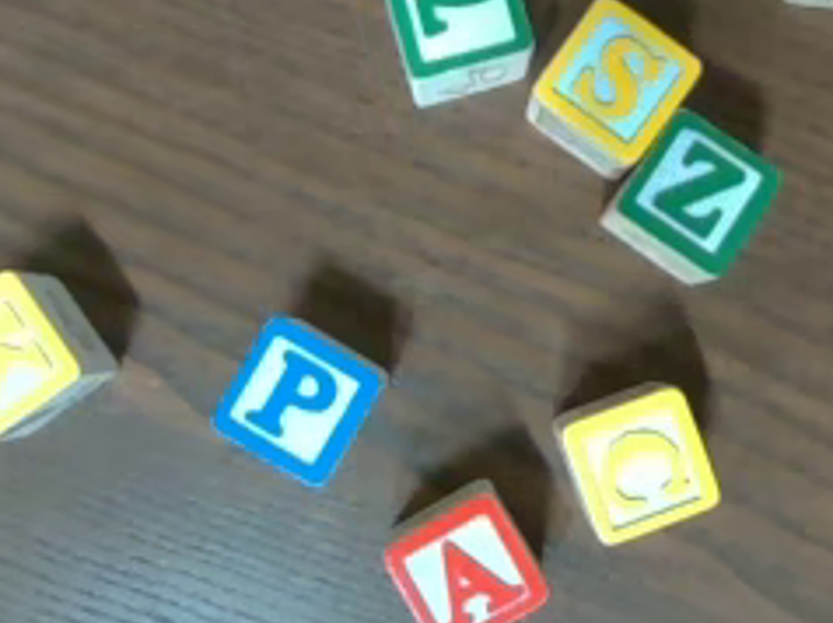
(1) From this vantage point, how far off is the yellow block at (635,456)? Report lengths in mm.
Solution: 264mm
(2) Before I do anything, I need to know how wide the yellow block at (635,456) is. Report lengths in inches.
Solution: 1.2in
